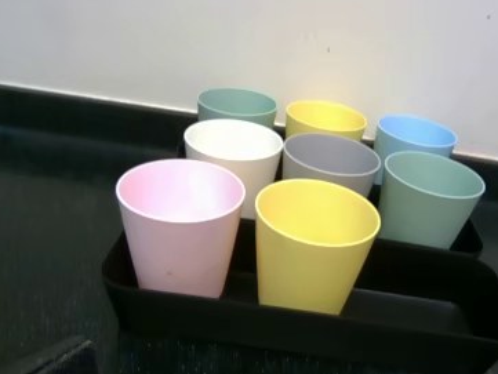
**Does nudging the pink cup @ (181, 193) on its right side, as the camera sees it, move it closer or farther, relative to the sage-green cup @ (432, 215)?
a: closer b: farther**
b: farther

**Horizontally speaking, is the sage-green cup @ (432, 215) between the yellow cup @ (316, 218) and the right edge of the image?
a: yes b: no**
a: yes

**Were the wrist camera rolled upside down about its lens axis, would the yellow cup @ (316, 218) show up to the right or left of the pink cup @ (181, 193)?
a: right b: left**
b: left

